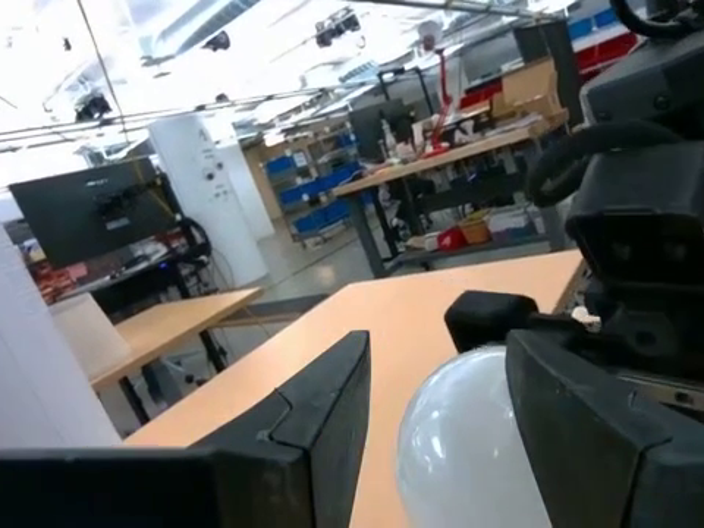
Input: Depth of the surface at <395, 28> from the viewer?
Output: About 493 centimeters from the camera.
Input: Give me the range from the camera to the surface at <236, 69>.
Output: Around 512 centimeters.
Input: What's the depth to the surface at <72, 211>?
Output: Roughly 230 centimeters.
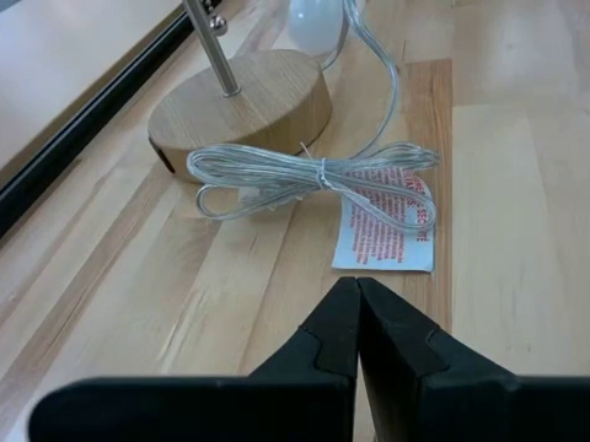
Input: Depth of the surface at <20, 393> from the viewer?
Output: About 21 centimeters from the camera.
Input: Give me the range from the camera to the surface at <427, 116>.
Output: Around 27 centimeters.
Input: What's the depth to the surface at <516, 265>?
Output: Roughly 17 centimeters.
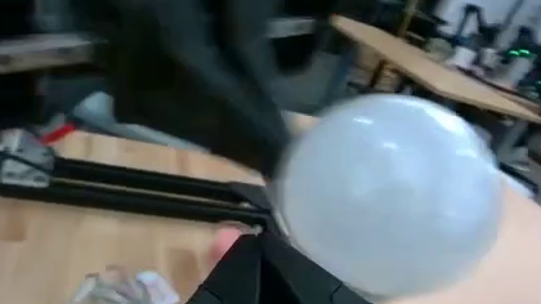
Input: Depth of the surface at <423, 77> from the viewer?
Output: About 252 centimeters from the camera.
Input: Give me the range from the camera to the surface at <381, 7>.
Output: Around 383 centimeters.
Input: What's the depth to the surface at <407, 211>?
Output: Roughly 11 centimeters.
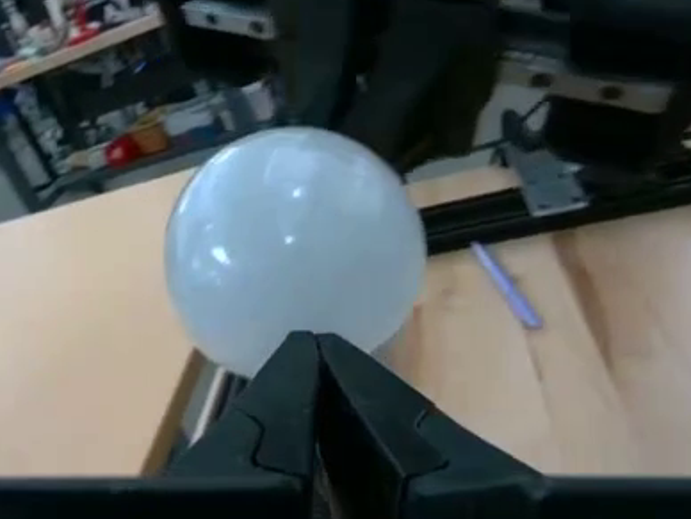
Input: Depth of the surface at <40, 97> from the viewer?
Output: About 288 centimeters from the camera.
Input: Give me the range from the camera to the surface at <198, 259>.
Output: Around 13 centimeters.
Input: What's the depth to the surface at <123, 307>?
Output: Roughly 69 centimeters.
